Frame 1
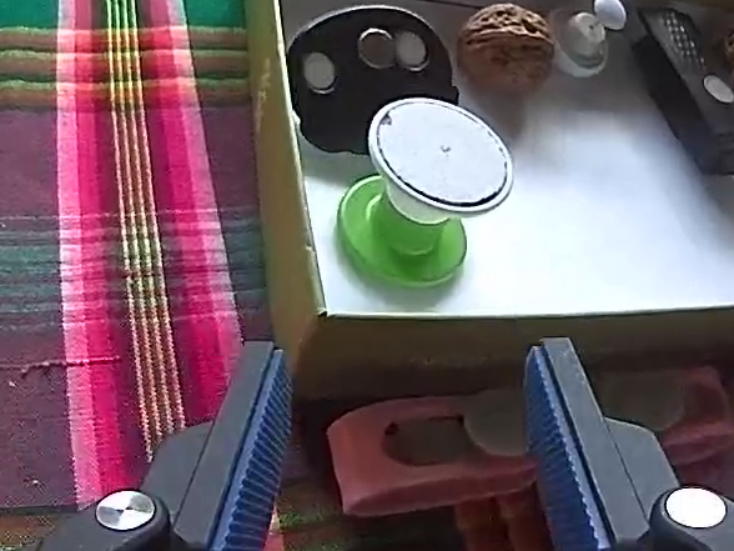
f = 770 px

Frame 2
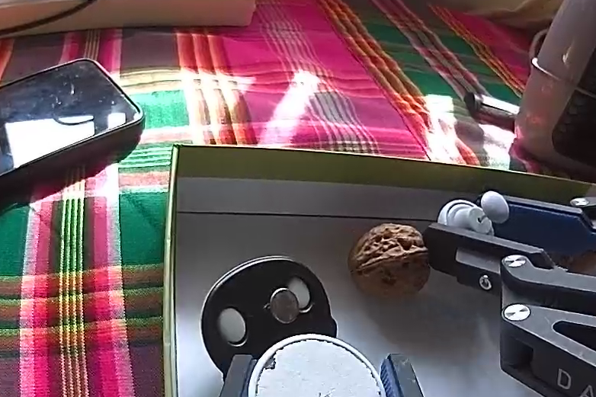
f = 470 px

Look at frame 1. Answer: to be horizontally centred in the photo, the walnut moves left.
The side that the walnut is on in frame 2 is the right.
